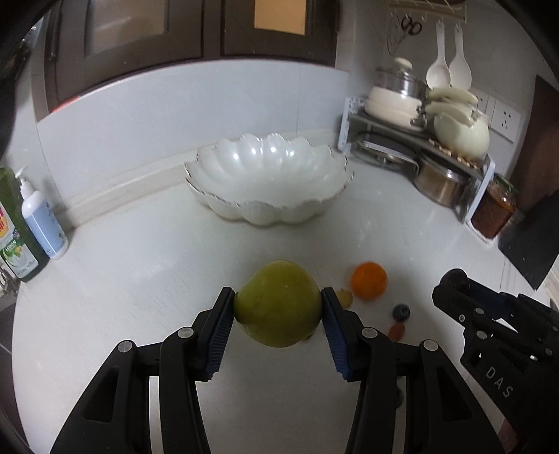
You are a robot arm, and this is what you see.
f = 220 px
(1) Out of the yellow-green fruit located at (278,308) and the steel pot located at (441,183), which is closer in?
Solution: The yellow-green fruit is nearer.
(2) Report the depth value at the white bowl located at (265,182). (in cm) Roughly is fine.
Solution: Roughly 41 centimetres.
(3) Exceeds 9 centimetres in width: the yellow-green fruit located at (278,308)? Write 1 for yes and 0 for no.
Solution: 0
